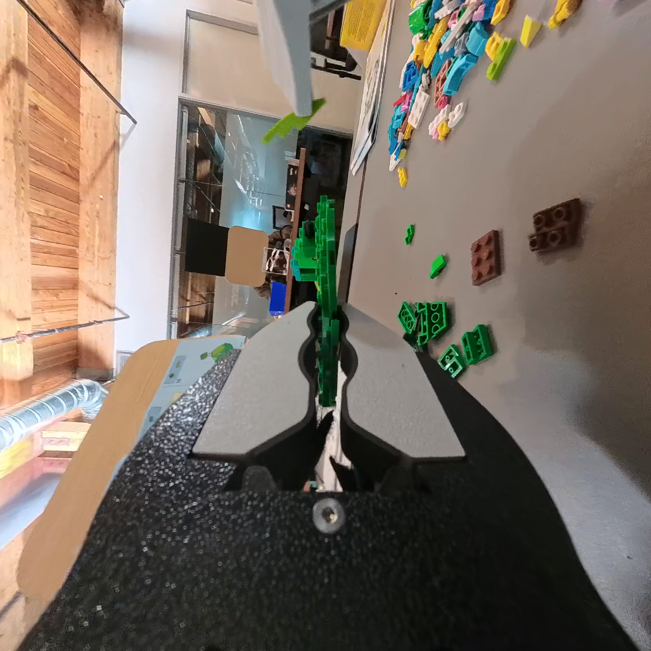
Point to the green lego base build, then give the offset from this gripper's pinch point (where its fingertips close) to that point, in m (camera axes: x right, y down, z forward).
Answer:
(325,274), offset (0.000, -0.011, -0.036)

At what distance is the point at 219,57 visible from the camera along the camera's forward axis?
3.441 meters

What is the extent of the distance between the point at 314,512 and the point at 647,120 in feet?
0.464

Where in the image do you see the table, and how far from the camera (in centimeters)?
[528,387], 11.1 centimeters

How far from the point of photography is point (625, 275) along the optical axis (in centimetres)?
8.3

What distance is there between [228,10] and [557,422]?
521.8cm

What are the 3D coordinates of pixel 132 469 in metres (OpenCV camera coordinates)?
(-0.042, 0.032, 0.060)

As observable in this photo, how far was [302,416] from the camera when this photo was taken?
0.237 ft

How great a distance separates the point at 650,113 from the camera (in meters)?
0.081

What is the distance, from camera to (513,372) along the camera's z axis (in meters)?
0.119

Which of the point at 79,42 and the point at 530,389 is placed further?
the point at 79,42

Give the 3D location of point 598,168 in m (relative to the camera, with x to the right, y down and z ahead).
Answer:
(0.094, -0.054, 0.094)

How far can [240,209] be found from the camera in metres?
3.727

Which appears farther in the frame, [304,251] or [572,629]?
[304,251]

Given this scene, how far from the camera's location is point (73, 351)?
348.2 cm

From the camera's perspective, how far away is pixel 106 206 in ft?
11.080

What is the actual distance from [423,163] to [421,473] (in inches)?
9.84

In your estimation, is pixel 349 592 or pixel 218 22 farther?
pixel 218 22

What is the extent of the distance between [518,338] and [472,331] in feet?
0.098
